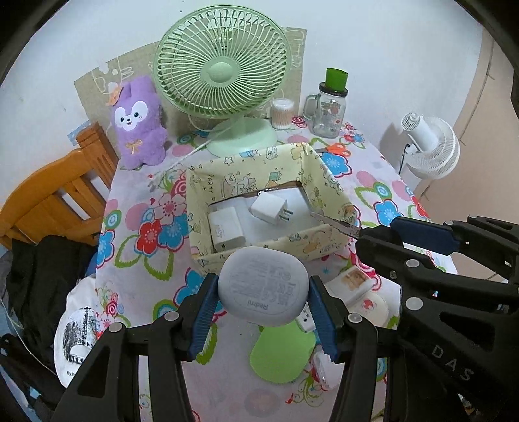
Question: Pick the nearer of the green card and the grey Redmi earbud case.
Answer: the grey Redmi earbud case

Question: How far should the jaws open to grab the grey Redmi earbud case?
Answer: about 4.9 centimeters

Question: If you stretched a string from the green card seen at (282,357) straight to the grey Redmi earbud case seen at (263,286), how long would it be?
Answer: about 18.1 centimeters

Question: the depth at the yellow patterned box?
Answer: about 30.2 centimeters

